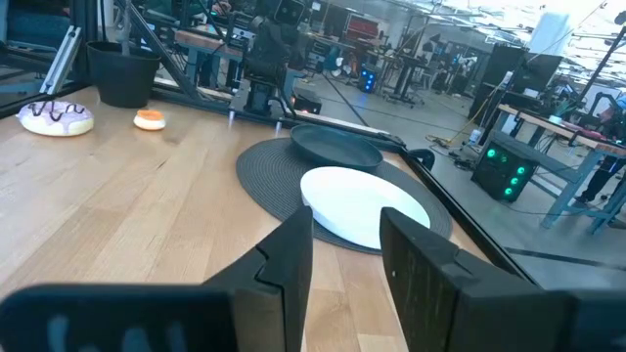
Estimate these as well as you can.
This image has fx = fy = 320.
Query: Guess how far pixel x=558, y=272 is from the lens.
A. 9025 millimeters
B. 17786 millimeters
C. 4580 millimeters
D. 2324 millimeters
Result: D
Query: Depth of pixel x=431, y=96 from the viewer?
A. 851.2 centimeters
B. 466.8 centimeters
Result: B
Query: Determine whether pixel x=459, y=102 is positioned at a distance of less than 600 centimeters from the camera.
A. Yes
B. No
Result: A
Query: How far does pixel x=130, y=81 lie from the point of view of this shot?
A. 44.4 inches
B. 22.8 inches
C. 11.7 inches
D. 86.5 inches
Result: B
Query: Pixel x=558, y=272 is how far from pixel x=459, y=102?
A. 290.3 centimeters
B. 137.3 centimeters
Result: A
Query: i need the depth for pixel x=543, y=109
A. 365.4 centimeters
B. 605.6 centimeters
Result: A
